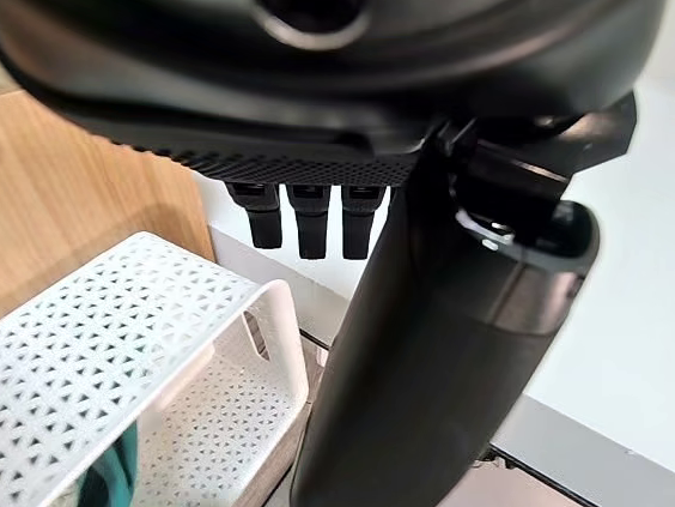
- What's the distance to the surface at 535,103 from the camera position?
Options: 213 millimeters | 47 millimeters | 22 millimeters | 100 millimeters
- 47 millimeters
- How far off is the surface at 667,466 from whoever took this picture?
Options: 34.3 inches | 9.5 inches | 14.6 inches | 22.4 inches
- 9.5 inches
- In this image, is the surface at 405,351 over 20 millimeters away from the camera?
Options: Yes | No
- Yes
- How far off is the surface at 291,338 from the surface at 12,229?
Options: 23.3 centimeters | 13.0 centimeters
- 23.3 centimeters
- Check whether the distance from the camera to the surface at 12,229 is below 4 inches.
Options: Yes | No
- No
